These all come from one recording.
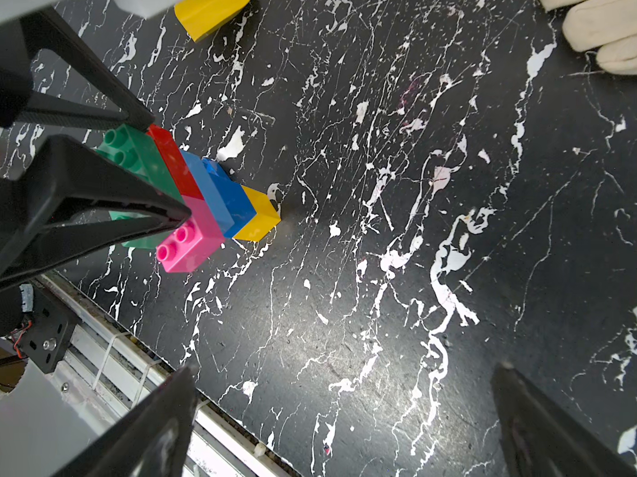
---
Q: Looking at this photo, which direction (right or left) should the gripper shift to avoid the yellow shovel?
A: Right
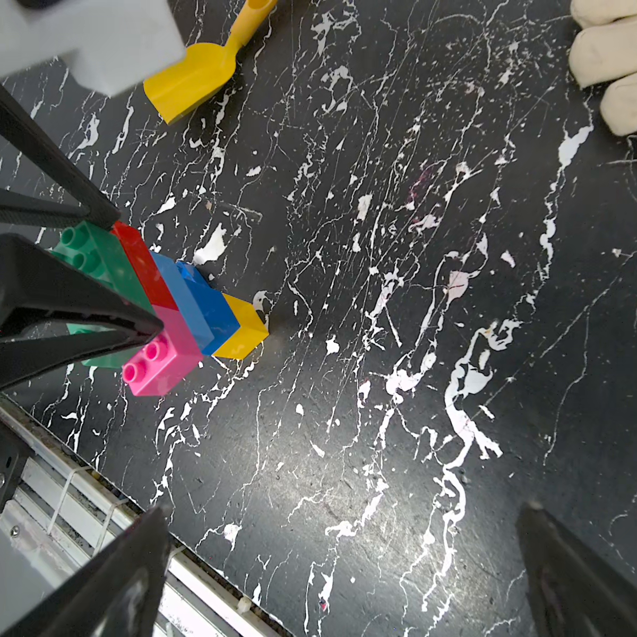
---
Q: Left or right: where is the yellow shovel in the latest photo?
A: Left
